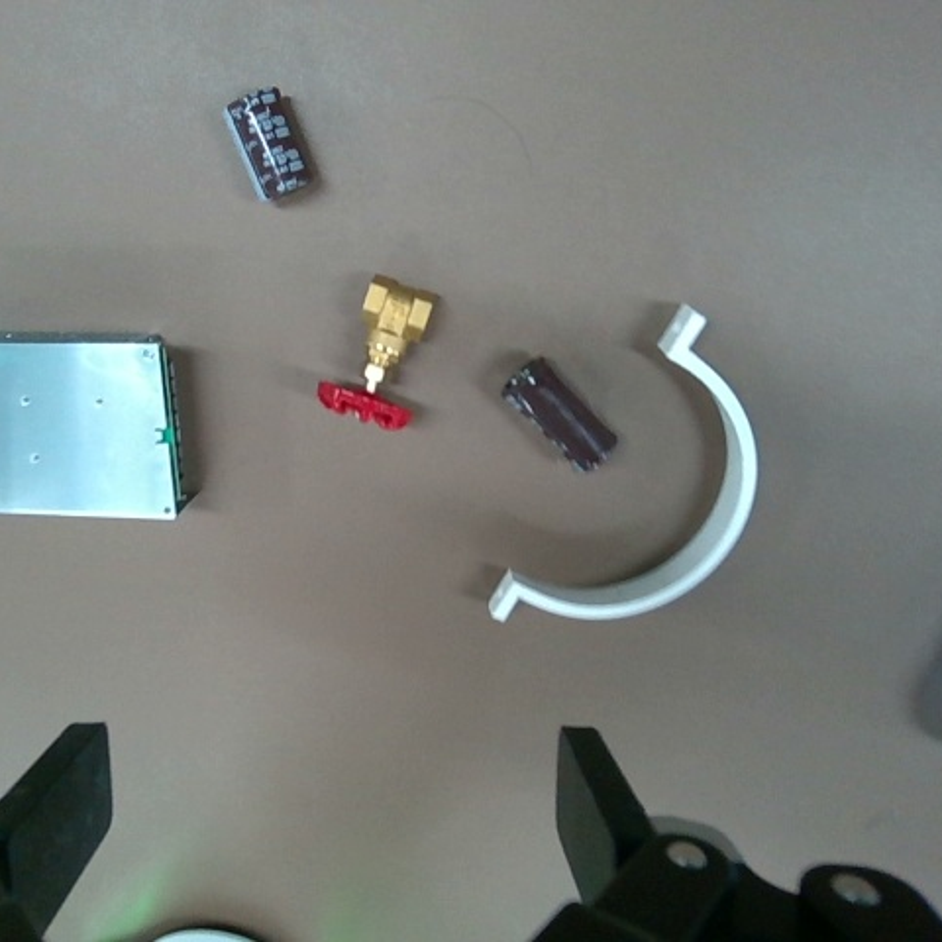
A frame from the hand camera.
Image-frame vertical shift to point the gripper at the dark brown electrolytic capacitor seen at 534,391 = up
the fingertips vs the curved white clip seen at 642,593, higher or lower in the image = lower
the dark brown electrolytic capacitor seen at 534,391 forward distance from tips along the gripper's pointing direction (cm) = 24.6
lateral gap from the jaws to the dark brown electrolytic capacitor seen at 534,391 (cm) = 9.1 right
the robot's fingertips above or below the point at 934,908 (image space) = above
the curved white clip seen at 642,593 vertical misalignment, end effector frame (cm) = 2.6 down
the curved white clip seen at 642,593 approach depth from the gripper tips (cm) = 26.7
